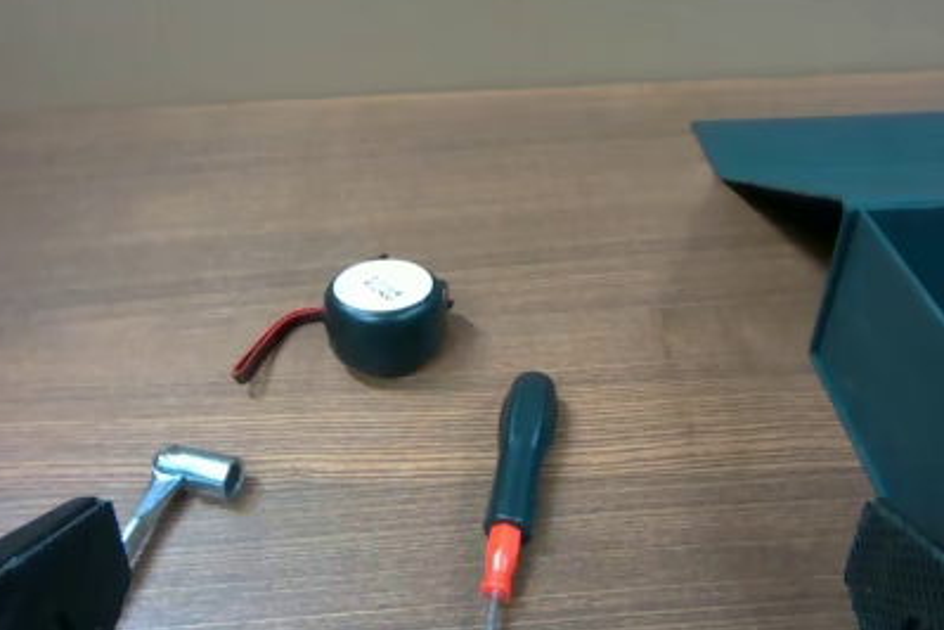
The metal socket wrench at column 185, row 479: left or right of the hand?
left
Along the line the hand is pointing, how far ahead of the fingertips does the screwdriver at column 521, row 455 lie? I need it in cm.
about 16 centimetres
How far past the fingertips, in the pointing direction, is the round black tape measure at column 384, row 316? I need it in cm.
about 21 centimetres
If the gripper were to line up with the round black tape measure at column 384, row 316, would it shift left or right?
left
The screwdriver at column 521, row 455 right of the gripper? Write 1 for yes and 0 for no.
1
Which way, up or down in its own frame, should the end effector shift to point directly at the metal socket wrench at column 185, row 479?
down
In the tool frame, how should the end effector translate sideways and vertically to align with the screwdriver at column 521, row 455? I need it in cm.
1 centimetre to the right; 12 centimetres down
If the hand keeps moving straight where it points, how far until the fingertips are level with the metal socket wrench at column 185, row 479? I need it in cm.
about 16 centimetres
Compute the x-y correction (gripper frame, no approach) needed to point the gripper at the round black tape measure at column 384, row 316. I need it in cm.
5 centimetres to the left; 9 centimetres down
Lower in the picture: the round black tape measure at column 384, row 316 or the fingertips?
the fingertips
